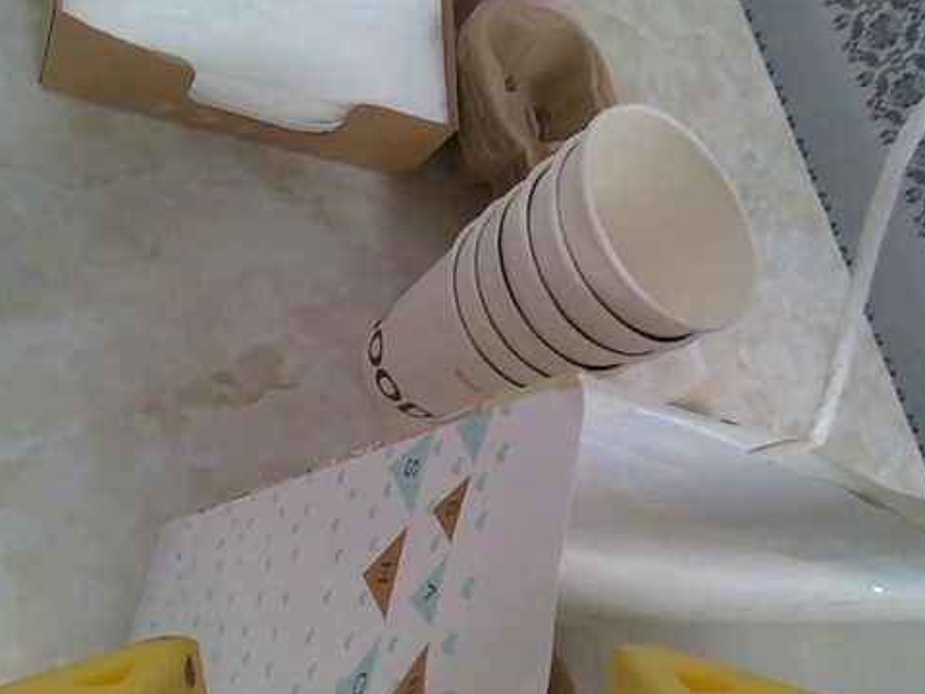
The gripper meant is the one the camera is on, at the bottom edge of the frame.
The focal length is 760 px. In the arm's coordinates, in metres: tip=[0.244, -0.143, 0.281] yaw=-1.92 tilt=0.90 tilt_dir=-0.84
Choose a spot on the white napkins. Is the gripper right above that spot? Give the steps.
White napkins: at (261, 12)
Going straight down, the gripper lands at: (77, 651)
Offset right in the image ~ 0.041 m
Offset up in the image ~ 0.310 m
Image right, in the arm's axes = (cos(yaw), sin(yaw)) = (cos(-1.92), sin(-1.92)) = (-0.342, -0.940)
Image up, in the arm's axes = (-sin(yaw), cos(yaw)) = (0.940, -0.342)
Move = offset right * image right + offset up * image up = 0.041 * (-0.342, -0.940) + 0.310 * (0.940, -0.342) = (0.277, -0.145) m
Goal = tip + move = (0.244, -0.143) + (0.277, -0.145) = (0.521, -0.288) m
Length of the move = sqrt(0.277**2 + (-0.145)**2) = 0.313 m
Lined up (within 0.02 m)? 0.313 >= 0.02, so no
